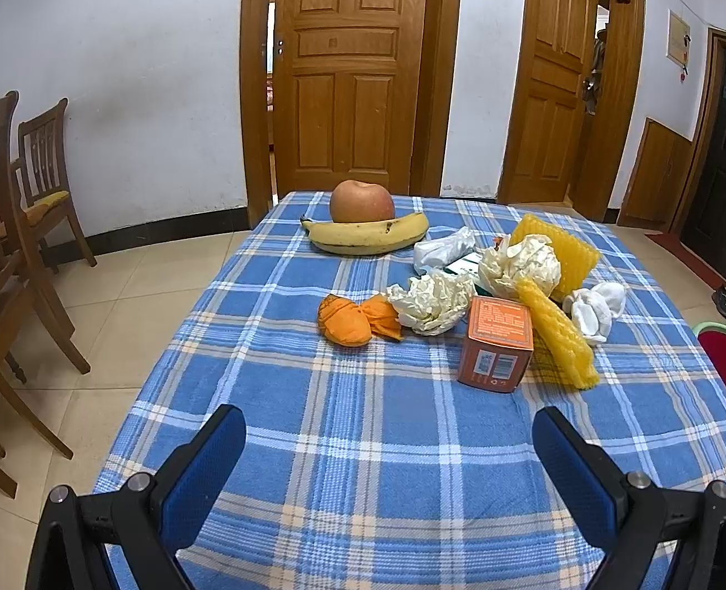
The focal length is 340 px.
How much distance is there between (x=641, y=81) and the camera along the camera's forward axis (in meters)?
1.344

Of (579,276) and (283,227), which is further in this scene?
(283,227)

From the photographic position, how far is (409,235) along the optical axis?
1.200 feet

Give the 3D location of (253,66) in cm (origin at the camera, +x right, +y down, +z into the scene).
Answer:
(-50.5, -100.6, 120.4)

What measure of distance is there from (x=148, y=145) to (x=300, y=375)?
65.23 inches

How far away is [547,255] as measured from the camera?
24.2 cm

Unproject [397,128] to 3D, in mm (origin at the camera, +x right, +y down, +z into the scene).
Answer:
(172, -908, 1698)

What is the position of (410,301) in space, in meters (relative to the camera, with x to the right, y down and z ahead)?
(0.035, 0.005, 0.247)

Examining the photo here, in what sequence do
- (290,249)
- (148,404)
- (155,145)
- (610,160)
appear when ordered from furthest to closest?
1. (610,160)
2. (155,145)
3. (290,249)
4. (148,404)

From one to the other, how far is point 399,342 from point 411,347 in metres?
0.010

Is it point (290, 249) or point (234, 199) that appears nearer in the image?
point (290, 249)

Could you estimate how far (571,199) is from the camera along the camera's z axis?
2.251m

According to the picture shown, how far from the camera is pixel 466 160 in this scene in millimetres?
1642

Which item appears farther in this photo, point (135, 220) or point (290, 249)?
point (135, 220)

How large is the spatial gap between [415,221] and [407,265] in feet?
0.188

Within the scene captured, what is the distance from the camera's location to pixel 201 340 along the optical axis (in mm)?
261

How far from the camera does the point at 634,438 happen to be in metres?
0.175

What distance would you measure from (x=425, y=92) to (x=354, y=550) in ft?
5.903

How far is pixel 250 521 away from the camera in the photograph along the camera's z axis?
14.8 cm

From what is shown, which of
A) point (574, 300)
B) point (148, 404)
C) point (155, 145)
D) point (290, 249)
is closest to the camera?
point (148, 404)

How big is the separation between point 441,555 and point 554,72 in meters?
2.463

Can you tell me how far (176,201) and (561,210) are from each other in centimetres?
246.1

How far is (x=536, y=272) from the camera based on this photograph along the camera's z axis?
23.8 cm
